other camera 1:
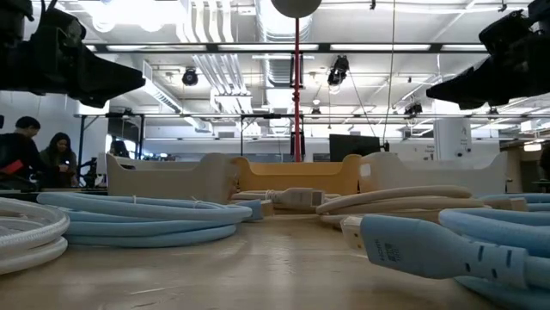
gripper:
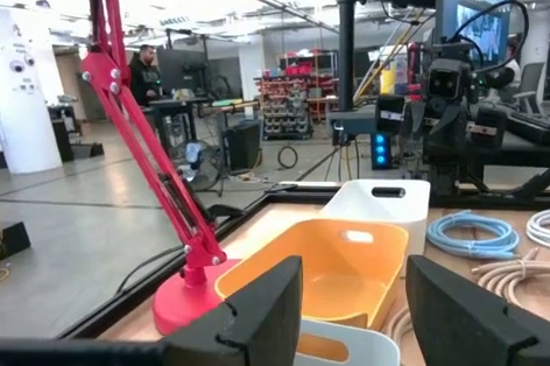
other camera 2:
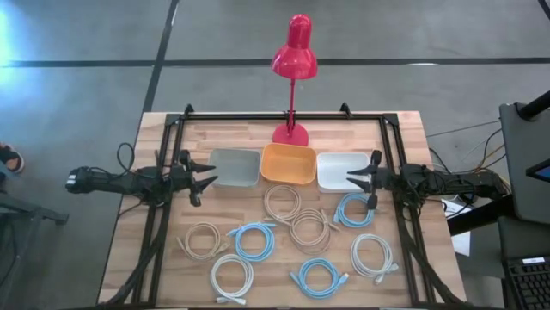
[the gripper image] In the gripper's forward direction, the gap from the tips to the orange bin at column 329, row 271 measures 11.5 inches.
